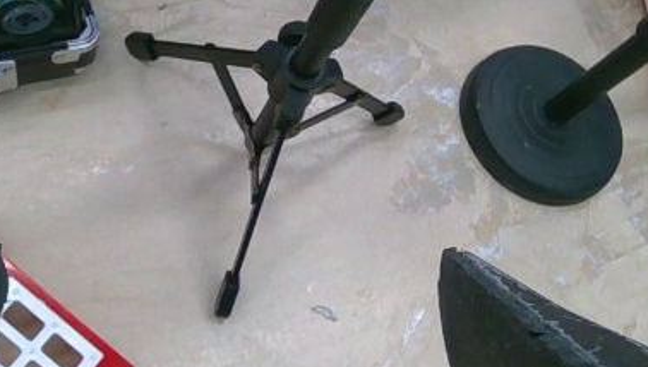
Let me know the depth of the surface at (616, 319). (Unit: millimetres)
That's 456 mm.
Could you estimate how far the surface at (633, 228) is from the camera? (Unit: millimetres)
I'd estimate 486 mm.
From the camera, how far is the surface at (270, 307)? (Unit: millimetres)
389 mm or so.
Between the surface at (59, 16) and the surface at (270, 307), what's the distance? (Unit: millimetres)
I get 191 mm.
